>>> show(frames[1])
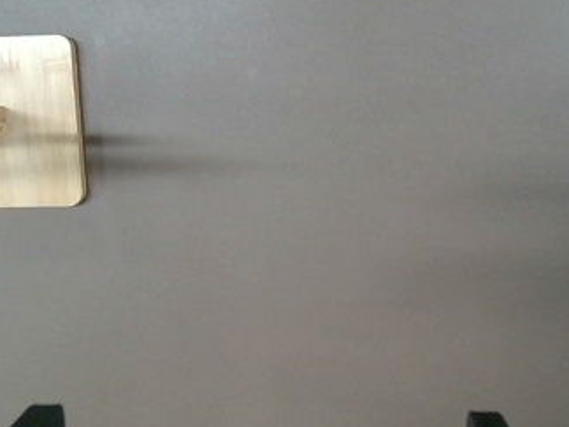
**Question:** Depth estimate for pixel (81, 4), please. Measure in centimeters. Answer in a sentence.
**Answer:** Relative to the camera, pixel (81, 4) sits at a depth of 62.8 cm.

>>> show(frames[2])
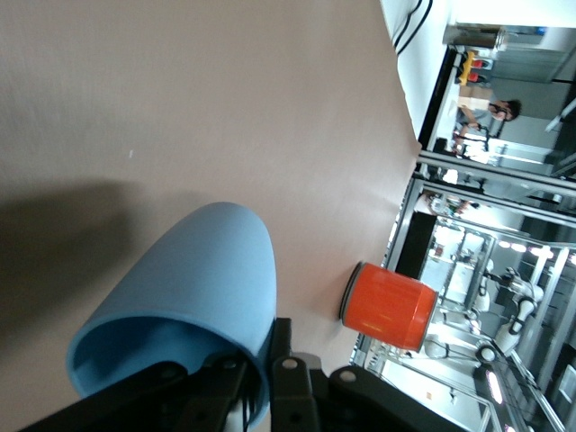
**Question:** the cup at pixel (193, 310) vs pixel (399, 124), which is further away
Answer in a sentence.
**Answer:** Between the cup at pixel (193, 310) and pixel (399, 124), the object deeper in the scene is pixel (399, 124).

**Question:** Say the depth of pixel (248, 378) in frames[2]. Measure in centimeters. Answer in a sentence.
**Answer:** From the look of it, pixel (248, 378) in frames[2] is 12.6 cm from the camera.

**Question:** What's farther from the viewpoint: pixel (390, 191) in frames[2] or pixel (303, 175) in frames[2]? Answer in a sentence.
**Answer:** Out of pixel (390, 191) in frames[2] and pixel (303, 175) in frames[2], the one further from the camera is pixel (390, 191) in frames[2].

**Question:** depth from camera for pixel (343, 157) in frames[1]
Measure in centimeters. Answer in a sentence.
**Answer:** Pixel (343, 157) in frames[1] appears at a camera distance of 63.5 cm.

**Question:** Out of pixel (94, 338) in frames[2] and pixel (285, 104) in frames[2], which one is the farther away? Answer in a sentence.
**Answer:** Between pixel (285, 104) in frames[2] and pixel (94, 338) in frames[2], the one that lies farther from the camera is pixel (285, 104) in frames[2].

